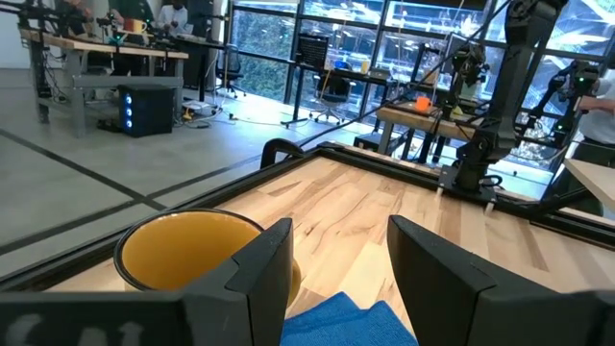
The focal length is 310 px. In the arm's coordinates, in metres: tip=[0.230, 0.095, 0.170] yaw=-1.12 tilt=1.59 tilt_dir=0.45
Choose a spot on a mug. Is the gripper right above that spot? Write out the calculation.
Mug: at (178, 244)
Where the gripper would land: below the picture
Gap right in the picture ≈ -0.108 m
Gap up in the picture ≈ 0.144 m
Picture right, in the arm's axes = (cos(yaw), sin(yaw)) = (cos(-1.12), sin(-1.12)) = (0.436, -0.900)
Picture up, in the arm's axes = (-sin(yaw), cos(yaw)) = (0.900, 0.436)
Move = gap right × picture right + gap up × picture up = -0.108 × (0.436, -0.900) + 0.144 × (0.900, 0.436) = (0.083, 0.160) m
New position = tip + move = (0.230, 0.095) + (0.083, 0.160) = (0.313, 0.255) m
Distance to move = √(0.083² + 0.160²) = 0.180 m
Lined up (within 0.02 m)? 0.180 ≥ 0.02, so no
